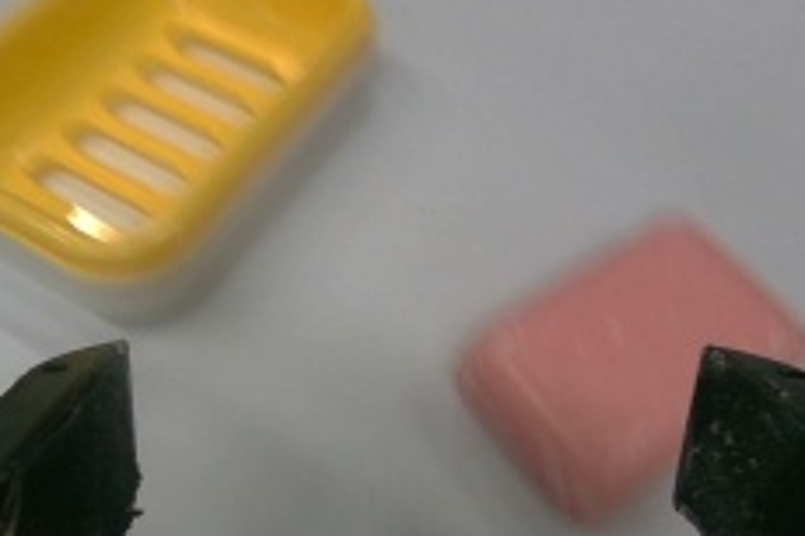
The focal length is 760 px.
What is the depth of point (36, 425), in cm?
7.6
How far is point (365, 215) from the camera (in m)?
0.234
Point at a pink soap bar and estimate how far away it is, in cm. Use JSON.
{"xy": [575, 369], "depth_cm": 17.9}
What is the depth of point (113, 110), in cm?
23.7
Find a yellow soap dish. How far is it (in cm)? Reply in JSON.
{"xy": [99, 124], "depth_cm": 23.3}
